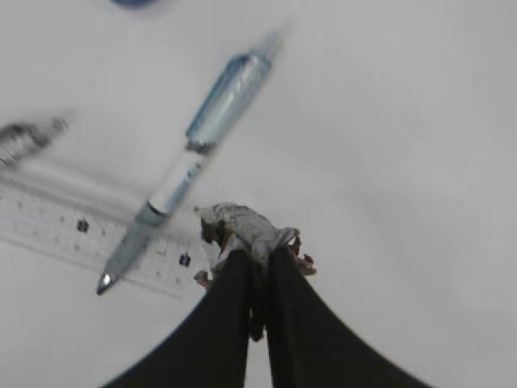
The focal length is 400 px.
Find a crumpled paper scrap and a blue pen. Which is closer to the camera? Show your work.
Crumpled paper scrap: at (247, 228), depth: about 12.8 cm
Blue pen: at (190, 166), depth: about 18.4 cm
Comparison: 12.8 < 18.4
Closer: crumpled paper scrap
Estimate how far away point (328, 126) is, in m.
0.188
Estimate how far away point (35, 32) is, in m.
0.179
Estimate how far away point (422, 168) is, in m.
0.192
